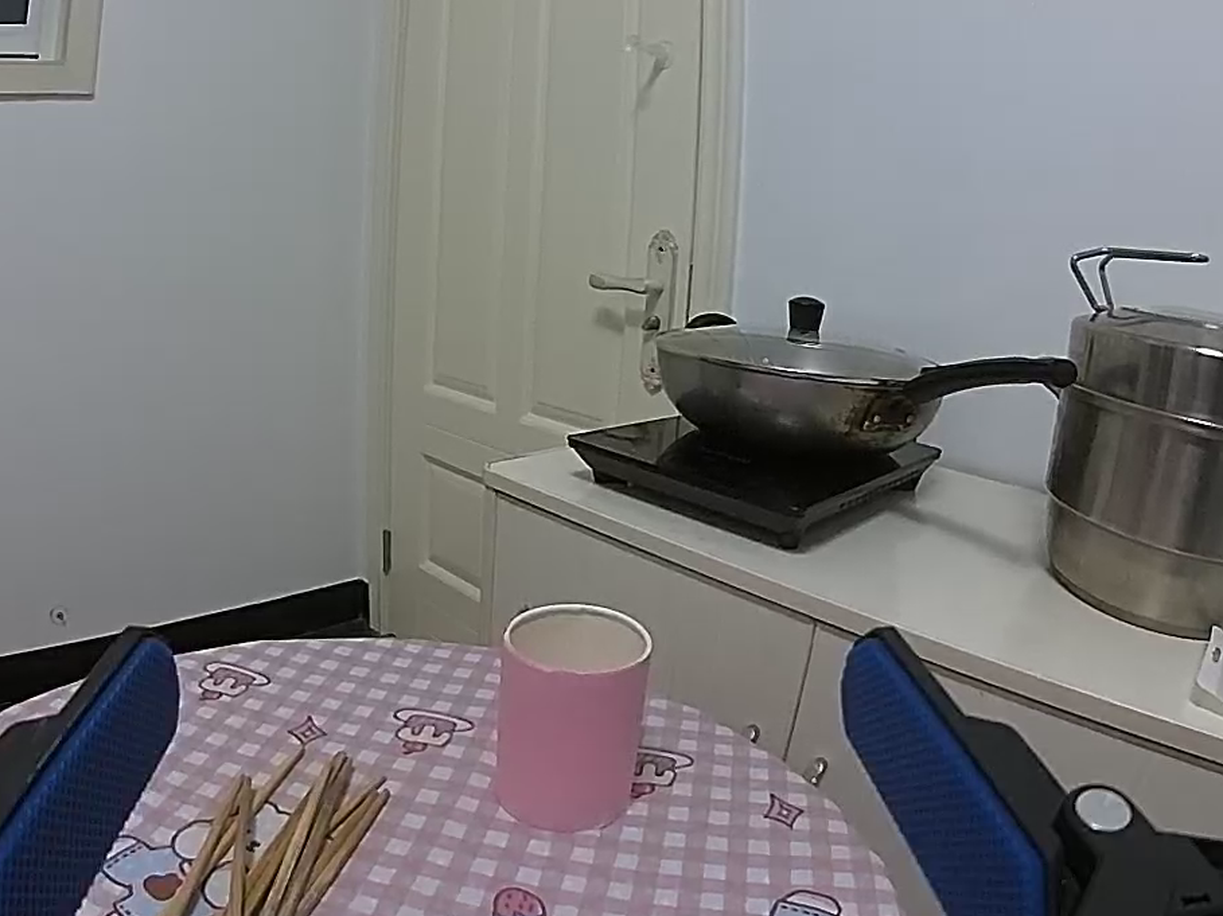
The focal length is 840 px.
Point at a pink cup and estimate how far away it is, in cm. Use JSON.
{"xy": [588, 747], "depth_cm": 41.0}
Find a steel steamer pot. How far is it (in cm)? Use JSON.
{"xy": [1194, 462], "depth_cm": 46.1}
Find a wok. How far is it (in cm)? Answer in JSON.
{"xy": [790, 389], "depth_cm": 72.6}
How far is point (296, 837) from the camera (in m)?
0.380
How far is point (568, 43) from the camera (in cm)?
139.1
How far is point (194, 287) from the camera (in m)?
1.690
